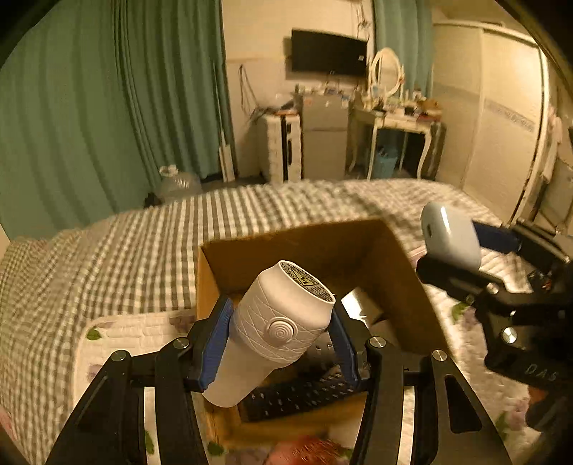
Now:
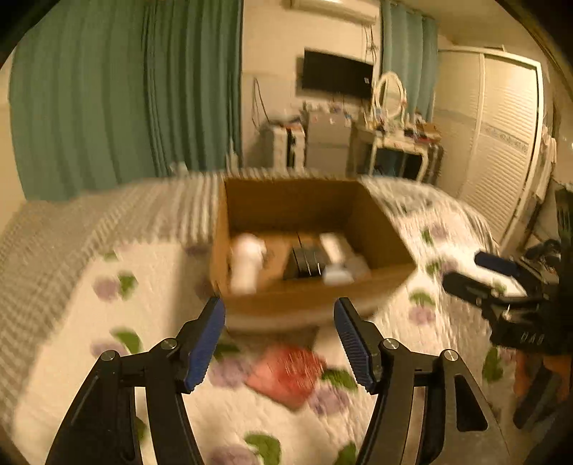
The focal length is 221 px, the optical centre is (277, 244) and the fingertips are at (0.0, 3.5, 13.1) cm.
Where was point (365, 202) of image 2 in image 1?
[386, 247]
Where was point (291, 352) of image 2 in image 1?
[306, 442]
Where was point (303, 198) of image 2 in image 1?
[305, 246]
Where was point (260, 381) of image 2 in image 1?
out of view
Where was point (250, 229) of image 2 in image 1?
[245, 287]
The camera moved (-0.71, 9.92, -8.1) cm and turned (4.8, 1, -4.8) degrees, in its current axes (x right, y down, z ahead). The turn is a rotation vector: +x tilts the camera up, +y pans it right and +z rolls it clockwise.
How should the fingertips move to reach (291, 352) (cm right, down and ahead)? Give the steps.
Match in image 1: (306, 442)
Lens distortion: too large to triangulate
Depth by eye ≈ 22.6 cm
Right of the camera ≈ 1.6 cm
Down from the camera ≈ 12.1 cm
Offset = (right, down, depth) − fingertips = (1.6, 12.1, 22.6) − (0.0, 3.5, 13.1) = (1.6, 8.6, 9.5) cm
Between the fingers? no
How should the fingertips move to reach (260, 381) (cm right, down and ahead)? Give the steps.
Match in image 1: out of view, so can't triangulate
Depth by eye ≈ 20.2 cm
Right of the camera ≈ -1.8 cm
Down from the camera ≈ 14.5 cm
Offset = (right, down, depth) − fingertips = (-1.8, 14.5, 20.2) − (0.0, 3.5, 13.1) = (-1.8, 11.0, 7.1) cm
Between the fingers? no
